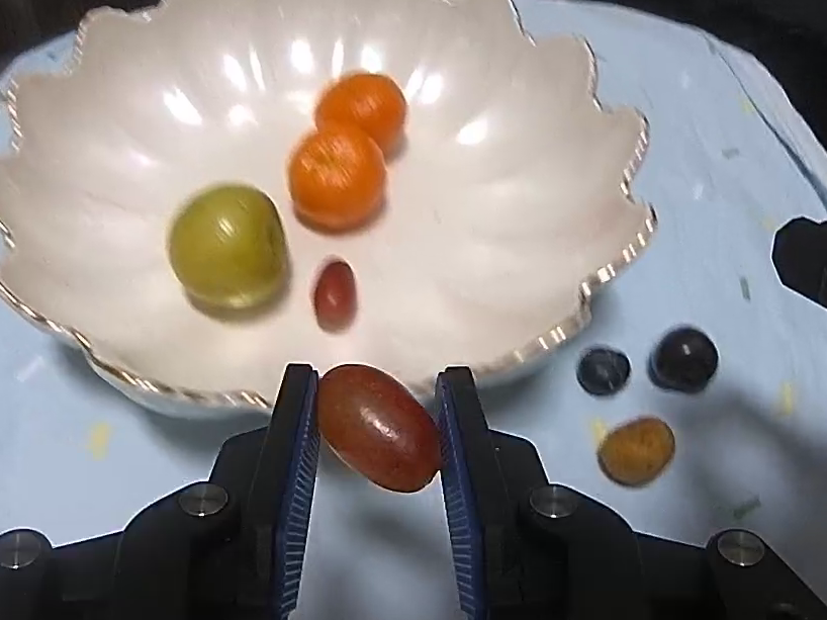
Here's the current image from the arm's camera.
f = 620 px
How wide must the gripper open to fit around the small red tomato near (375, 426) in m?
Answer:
Something like 0.018 metres.
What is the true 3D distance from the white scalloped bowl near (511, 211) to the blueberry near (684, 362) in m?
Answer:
My estimate is 0.108 metres.
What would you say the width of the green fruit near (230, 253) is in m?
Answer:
It's about 0.046 metres across.
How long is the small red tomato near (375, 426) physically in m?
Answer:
I'd put the small red tomato near (375, 426) at 0.029 metres.
